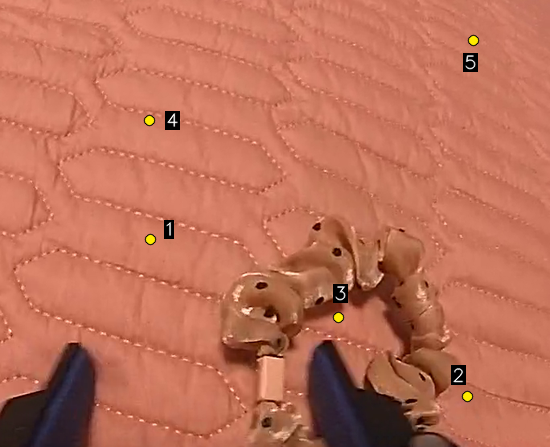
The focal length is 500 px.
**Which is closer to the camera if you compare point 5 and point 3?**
Point 3

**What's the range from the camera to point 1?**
Approx. 13.9 cm

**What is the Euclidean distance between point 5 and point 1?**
Approx. 21.3 cm

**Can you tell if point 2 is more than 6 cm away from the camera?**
Yes

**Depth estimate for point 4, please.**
Approx. 15.8 cm

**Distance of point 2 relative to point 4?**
Approx. 13.9 cm

